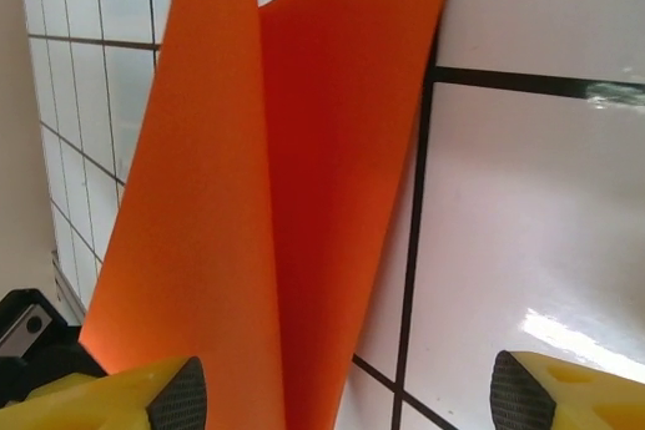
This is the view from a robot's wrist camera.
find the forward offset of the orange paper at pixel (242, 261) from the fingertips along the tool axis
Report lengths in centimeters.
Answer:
3.4 cm
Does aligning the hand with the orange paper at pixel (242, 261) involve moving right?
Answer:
No
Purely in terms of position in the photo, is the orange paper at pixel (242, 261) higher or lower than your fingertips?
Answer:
Higher
